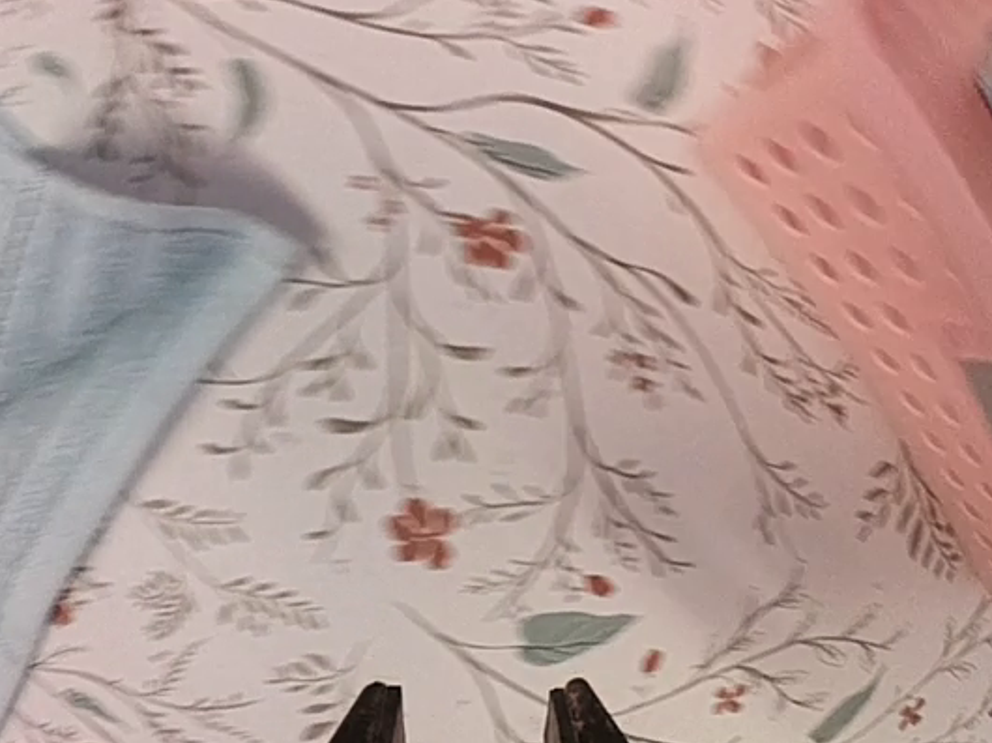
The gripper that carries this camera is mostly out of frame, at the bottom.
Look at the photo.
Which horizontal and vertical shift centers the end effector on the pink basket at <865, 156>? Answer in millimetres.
Shift 69 millimeters to the right and 84 millimeters up.
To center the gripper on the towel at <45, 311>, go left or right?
I'd say left.
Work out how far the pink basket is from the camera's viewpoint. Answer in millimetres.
Depth: 92 millimeters.
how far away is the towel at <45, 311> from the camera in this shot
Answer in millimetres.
About 149 millimeters from the camera.
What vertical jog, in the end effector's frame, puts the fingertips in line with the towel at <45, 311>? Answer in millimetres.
41 millimeters up in the wrist view.
